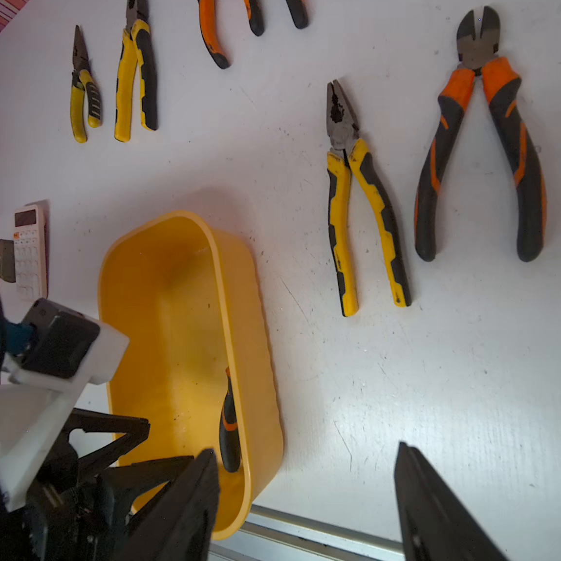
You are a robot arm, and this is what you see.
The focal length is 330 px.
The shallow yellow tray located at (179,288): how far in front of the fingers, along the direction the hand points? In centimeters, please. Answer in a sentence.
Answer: Along where the gripper points, the separation between its tips and the shallow yellow tray located at (179,288) is 25.7 cm.
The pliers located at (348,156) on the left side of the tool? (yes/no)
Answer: No
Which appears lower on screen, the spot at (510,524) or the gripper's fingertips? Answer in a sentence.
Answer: The spot at (510,524) is lower in the photo.
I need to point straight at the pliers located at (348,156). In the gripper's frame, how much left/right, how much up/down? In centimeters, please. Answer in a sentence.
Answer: Aligning the claw with the pliers located at (348,156) in the end effector's frame takes 2.4 cm to the right and 5.3 cm up.
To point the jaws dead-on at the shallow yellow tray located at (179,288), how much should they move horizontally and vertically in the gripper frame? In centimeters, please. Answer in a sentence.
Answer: In the end effector's frame, pointing the fingers straight at the shallow yellow tray located at (179,288) calls for a shift of 15.2 cm to the left and 8.3 cm down.
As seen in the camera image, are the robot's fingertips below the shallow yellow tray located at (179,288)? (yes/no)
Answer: Yes.
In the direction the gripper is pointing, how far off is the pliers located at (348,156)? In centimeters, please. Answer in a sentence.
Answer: Only counting the approach direction, the pliers located at (348,156) is forward of the fingertip plane by 20.8 cm.
